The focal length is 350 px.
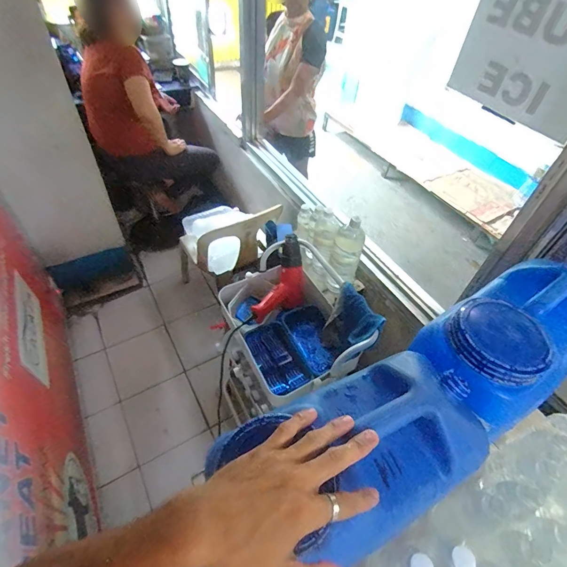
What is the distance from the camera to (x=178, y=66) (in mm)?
1999

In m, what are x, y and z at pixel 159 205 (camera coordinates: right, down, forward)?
(-0.804, -0.506, 2.256)

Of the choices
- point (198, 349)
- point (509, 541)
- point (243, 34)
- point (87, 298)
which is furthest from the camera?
point (87, 298)

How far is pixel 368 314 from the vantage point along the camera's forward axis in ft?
3.051

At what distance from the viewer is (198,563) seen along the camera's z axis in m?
0.256

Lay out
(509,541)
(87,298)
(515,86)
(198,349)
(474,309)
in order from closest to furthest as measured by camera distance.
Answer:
(474,309) < (509,541) < (515,86) < (198,349) < (87,298)

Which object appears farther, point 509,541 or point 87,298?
point 87,298

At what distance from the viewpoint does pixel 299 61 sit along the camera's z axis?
1.687 meters

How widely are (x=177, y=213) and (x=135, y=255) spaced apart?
482mm

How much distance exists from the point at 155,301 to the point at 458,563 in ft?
5.721

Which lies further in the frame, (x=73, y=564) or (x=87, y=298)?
(x=87, y=298)

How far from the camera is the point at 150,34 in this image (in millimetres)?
2035

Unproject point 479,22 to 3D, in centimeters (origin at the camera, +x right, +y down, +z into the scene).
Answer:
(37.5, -49.8, 66.7)

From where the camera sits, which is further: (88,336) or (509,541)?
(88,336)

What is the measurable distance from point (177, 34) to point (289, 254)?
6.797ft

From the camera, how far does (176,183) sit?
2138 mm

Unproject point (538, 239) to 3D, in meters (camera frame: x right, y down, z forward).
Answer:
(0.509, -0.089, 0.698)

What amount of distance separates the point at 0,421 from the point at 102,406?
0.832 meters

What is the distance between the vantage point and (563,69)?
58.4 cm

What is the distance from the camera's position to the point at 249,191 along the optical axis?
1.728 metres

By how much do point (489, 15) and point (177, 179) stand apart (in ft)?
5.880

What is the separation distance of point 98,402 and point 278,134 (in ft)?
5.335

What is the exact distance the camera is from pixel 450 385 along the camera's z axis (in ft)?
1.367
